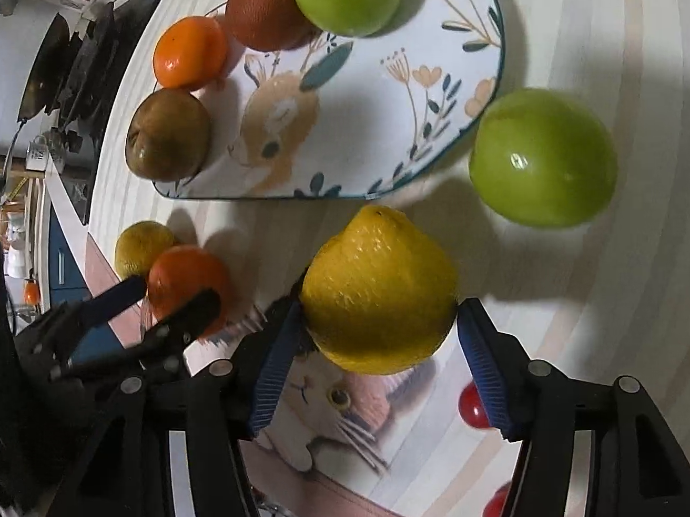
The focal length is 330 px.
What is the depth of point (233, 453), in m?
0.047
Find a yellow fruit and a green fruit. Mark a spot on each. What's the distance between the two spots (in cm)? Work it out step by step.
Yellow fruit: pixel (379, 289), depth ≈ 9.9 cm
Green fruit: pixel (543, 164), depth ≈ 9.3 cm
Gap in the image plane ≈ 6.5 cm
Depth gap = 9.9 - 9.3 = 0.6 cm
Total distance = sqrt(gap in the image plane^2 + depth gap^2) = sqrt(6.5^2 + 0.6^2) = 6.5 cm
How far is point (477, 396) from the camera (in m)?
0.123
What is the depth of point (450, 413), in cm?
14.4
